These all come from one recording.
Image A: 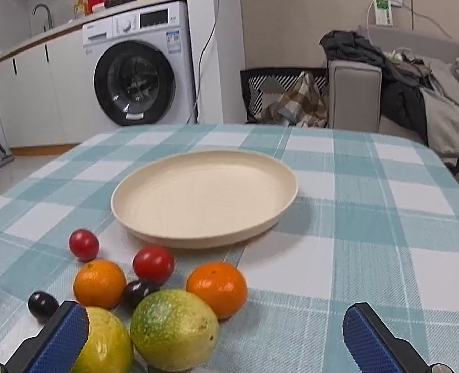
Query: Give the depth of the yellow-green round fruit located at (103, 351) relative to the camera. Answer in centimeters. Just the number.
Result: 13.0
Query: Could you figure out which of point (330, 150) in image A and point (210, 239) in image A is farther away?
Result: point (330, 150) in image A
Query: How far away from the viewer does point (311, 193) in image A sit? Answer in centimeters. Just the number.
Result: 34.9
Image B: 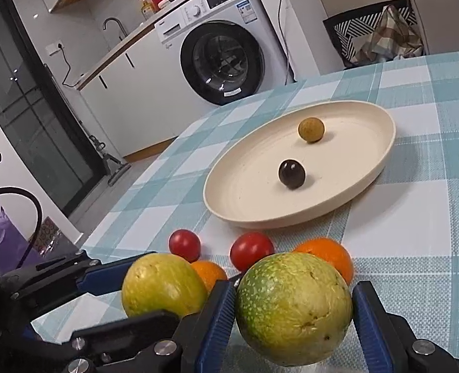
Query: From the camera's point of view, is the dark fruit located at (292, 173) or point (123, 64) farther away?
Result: point (123, 64)
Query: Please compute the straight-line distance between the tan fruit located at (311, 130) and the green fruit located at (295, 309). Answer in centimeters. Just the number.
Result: 25.1
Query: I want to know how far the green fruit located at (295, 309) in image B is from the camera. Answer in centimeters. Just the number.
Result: 9.4
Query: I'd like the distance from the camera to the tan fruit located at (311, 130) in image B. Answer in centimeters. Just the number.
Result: 31.4
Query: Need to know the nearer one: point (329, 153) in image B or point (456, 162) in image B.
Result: point (456, 162) in image B
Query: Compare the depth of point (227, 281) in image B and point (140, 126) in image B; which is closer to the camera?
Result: point (227, 281) in image B
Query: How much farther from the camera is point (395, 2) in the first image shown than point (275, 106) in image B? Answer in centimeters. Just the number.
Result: 89.2
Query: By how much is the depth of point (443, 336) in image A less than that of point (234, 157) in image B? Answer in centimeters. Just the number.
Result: 20.2
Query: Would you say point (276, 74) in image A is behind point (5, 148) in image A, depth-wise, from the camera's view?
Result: nope
